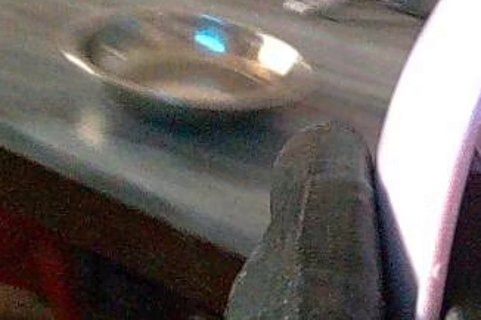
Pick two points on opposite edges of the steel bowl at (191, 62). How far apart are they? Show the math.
Actual size ≈ 12.5 cm
Edges: (73, 62), (306, 62)
Size in pixels = 306 - 73 = 233 px
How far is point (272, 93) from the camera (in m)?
0.332
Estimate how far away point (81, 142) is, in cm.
28.1
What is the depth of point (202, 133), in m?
0.308
